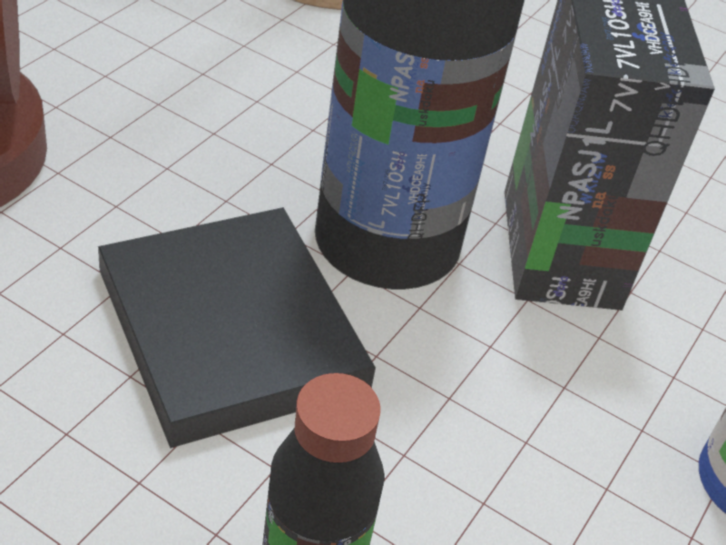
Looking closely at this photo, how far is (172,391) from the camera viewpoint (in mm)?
536

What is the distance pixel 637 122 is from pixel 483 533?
212 millimetres

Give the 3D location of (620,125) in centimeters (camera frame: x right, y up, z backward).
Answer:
(12.6, 7.2, -54.7)

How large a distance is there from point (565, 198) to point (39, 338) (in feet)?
0.924

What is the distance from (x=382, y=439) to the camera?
0.556 metres

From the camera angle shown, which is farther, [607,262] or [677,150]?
[607,262]

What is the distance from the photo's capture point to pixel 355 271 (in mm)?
627

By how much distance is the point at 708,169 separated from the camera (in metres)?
0.745

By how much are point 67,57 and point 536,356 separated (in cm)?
37.5

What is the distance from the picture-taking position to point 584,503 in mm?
544

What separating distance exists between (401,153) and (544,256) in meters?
0.106

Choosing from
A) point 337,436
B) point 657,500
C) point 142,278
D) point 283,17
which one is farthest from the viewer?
point 283,17

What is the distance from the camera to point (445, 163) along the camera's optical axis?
1.868 ft

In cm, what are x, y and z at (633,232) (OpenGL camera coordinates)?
(14.5, 2.2, -59.7)

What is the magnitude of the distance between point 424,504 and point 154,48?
393mm

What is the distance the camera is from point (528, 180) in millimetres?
631

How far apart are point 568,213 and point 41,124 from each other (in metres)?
0.305

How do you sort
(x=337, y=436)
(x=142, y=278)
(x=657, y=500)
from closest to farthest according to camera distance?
(x=337, y=436)
(x=657, y=500)
(x=142, y=278)

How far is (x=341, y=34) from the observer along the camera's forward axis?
0.552 meters

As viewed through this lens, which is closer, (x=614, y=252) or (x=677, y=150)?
(x=677, y=150)

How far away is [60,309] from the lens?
0.591 meters

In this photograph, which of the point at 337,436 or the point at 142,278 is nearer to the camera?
the point at 337,436

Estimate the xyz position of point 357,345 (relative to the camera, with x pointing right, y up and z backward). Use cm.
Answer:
(-0.3, -3.7, -57.0)
